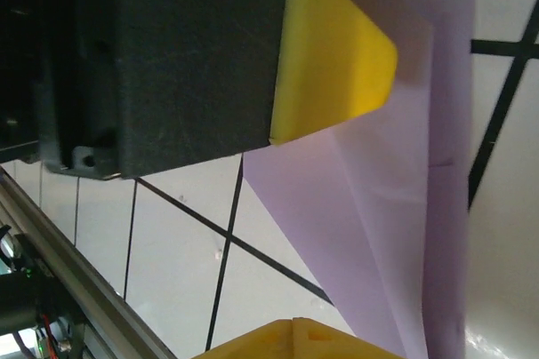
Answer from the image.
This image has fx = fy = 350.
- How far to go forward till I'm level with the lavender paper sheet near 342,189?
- ~0.058 m
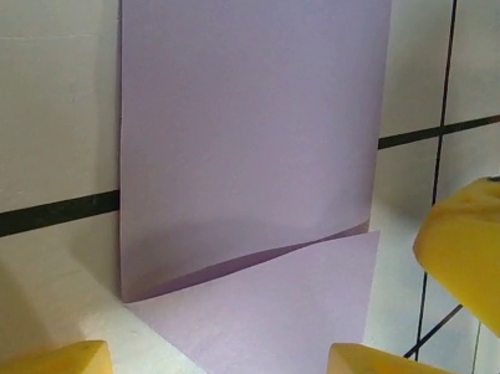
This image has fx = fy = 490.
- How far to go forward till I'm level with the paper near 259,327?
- ~0.034 m
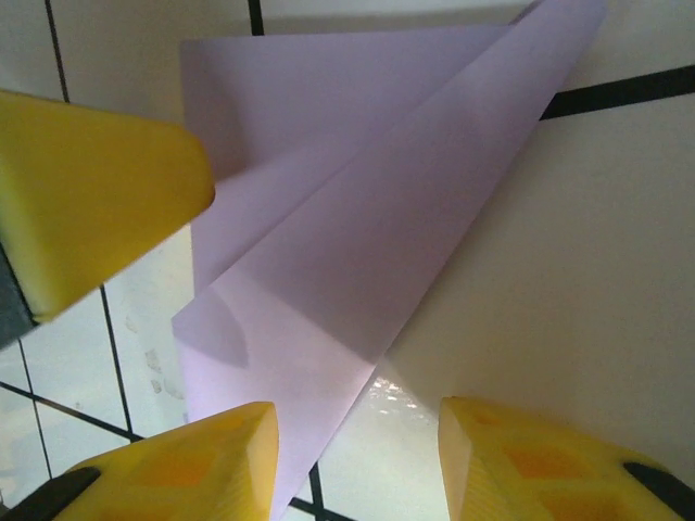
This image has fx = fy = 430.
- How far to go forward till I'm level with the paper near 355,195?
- ~0.025 m
